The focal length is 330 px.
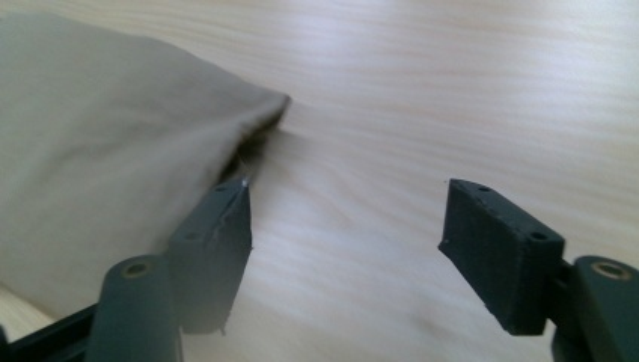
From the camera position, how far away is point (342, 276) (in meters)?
0.15

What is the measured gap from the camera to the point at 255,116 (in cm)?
20.7

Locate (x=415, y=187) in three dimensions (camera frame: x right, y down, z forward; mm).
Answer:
(51, 4, 173)

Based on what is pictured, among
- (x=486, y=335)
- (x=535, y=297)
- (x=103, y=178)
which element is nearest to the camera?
(x=535, y=297)

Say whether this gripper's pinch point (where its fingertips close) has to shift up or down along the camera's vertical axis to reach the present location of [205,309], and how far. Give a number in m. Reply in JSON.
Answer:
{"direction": "down", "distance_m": 0.021}

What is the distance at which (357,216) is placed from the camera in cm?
16.9

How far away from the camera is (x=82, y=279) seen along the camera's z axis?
16.6cm

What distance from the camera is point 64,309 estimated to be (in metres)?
0.16

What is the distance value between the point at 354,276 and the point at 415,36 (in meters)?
0.18

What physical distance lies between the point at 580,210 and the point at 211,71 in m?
0.23

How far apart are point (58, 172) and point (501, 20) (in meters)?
0.32

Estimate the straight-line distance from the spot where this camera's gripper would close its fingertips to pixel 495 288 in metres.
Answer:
0.05

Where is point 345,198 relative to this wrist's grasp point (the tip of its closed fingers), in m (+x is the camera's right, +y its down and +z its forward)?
(0.006, 0.003, 0.064)

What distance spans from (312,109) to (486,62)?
118mm

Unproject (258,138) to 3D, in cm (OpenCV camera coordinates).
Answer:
(-3.9, -2.7, 20.9)

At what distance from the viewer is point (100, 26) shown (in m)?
0.33

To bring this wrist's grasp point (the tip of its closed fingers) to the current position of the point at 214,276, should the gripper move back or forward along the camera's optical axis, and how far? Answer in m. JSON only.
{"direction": "back", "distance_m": 0.041}

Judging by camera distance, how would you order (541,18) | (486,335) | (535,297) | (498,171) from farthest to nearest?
(541,18) > (498,171) > (486,335) > (535,297)

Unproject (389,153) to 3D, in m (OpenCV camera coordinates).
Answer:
(0.040, -0.016, 0.187)

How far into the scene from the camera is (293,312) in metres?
0.15

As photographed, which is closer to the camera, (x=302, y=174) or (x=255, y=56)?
(x=302, y=174)

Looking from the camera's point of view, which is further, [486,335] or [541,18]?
[541,18]

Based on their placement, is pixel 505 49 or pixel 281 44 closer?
pixel 505 49

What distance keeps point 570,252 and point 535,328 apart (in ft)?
0.32

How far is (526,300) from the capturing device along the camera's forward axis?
0.222 ft

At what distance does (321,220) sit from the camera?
17.1 cm
